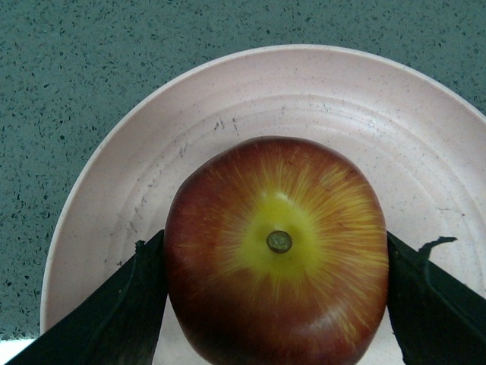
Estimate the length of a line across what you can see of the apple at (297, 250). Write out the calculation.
Actual size ≈ 6.2 cm
Edges: (164, 250), (386, 250)
Size in the image = 386 - 164 = 222 px
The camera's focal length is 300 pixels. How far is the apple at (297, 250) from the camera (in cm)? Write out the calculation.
Distance from the camera = focal length × actual size / size in the image = 300 × 6.2 / 222 = 8.4 cm
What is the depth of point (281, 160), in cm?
8.7
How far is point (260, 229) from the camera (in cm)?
8.2
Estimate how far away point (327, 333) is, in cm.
7.5
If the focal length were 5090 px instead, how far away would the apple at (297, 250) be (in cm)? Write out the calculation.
Distance from the camera = focal length × actual size / size in the image = 5090 × 6.2 / 222 = 142.2 cm
